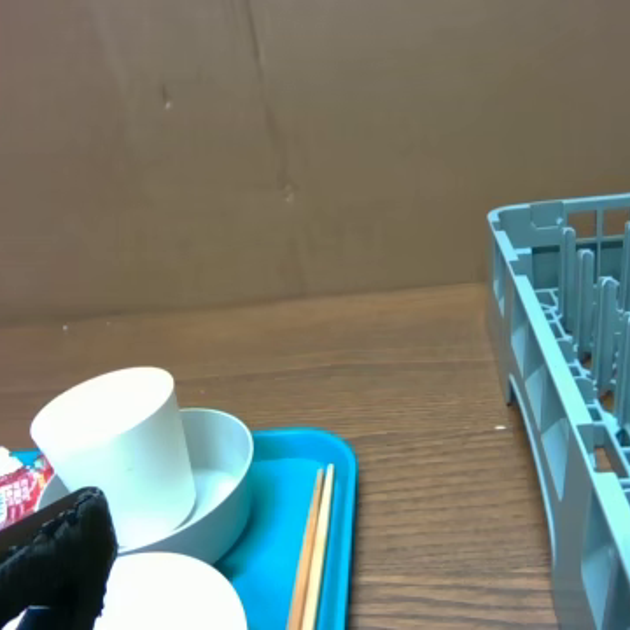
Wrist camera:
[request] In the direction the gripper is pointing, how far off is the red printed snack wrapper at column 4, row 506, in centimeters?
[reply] 20.1 centimeters.
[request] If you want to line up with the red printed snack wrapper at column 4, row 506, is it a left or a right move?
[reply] Left.
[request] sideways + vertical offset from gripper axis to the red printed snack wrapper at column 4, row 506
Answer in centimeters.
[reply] 24.2 centimeters to the left and 19.0 centimeters down.
